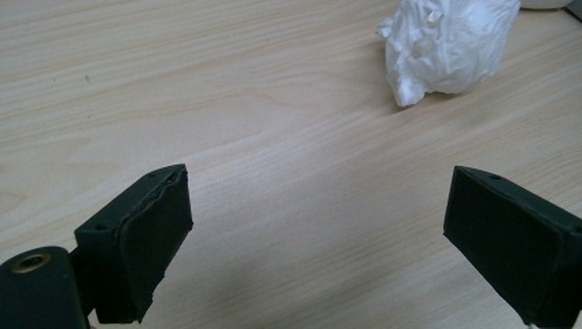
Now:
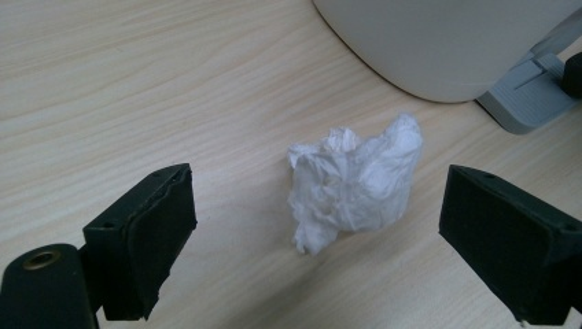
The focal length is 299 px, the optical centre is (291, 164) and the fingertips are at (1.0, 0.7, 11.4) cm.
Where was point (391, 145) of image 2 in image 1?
out of view
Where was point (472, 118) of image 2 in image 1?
[562, 25]
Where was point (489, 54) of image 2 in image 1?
out of view
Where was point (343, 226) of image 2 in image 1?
[438, 70]
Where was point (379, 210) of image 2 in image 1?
[477, 48]
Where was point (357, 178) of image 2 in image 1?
[458, 13]
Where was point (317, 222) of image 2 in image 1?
[410, 71]
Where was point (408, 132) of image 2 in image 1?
out of view
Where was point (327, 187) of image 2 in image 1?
[426, 27]
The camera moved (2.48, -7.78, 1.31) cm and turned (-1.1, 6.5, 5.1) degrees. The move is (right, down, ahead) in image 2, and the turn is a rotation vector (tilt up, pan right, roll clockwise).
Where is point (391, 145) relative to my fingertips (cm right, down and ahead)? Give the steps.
Match in image 1: out of view, so can't triangulate
Depth by eye ~ 12.2 cm
Right of the camera = (x - centre x) * depth / focal length = (391 - 291) * 12.2 / 299 = 4.1 cm
Down from the camera = (y - centre y) * depth / focal length = (145 - 164) * 12.2 / 299 = -0.8 cm
From the fingertips = (right, down, depth) - fingertips = (4.1, -0.8, 12.2) - (1.0, 0.7, 11.4) = (3.1, -1.5, 0.8) cm
Would the fingertips close on that exact spot? maybe
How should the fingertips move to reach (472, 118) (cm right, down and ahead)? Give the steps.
Match in image 1: (562, 25)
Lens distortion: small
With the camera's turn undone = (562, 25) rotated by (1.1, -6.5, -5.1) degrees = (496, 10)
Disparity in y = 10 - 118 = -108 px
Pixels from centre = 10 - 164 = -154 px
Depth = (focal length * move down - pixels from centre * move ahead) / disparity = (299 * (-7.78) - (-154) * 1.31) / (-108) = (-2326.22 - (-201.74)) / (-108) = -2124.48 / (-108) = 19.7 cm
Right of the camera ~ 12.1 cm
Down from the camera ~ -3.1 cm
From the fingertips = (right, down, depth) - fingertips = (12.1, -3.1, 19.7) - (1.0, 0.7, 11.4) = (11.1, -3.8, 8.3) cm
Would the fingertips close on that exact spot? no
